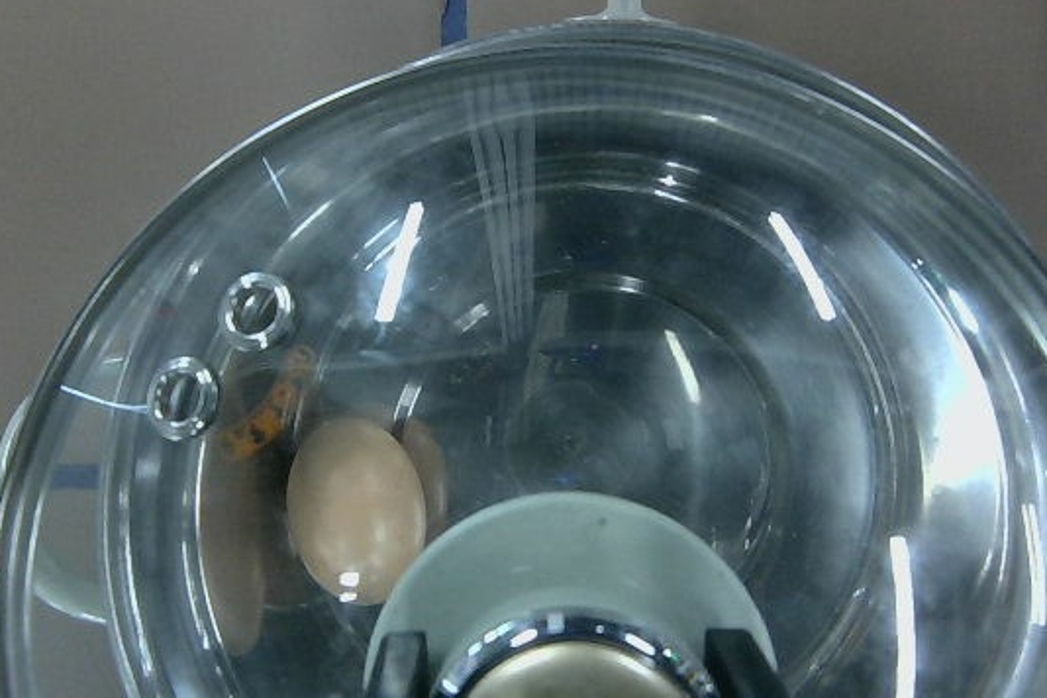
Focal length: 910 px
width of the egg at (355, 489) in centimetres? 4.2
